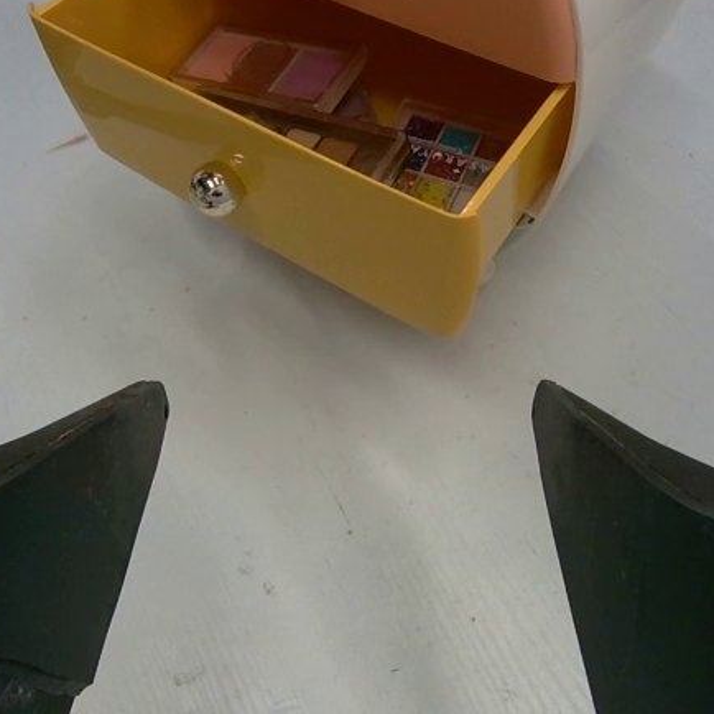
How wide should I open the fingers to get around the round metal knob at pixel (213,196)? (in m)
0.020m.
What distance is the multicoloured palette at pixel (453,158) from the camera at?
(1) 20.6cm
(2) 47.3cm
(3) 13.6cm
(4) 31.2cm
(4)
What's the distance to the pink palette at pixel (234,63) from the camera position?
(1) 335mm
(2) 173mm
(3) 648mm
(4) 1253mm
(1)
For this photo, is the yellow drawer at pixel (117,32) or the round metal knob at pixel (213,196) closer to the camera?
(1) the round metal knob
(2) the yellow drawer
(1)
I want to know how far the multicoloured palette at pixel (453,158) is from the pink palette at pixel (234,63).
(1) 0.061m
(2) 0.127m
(2)
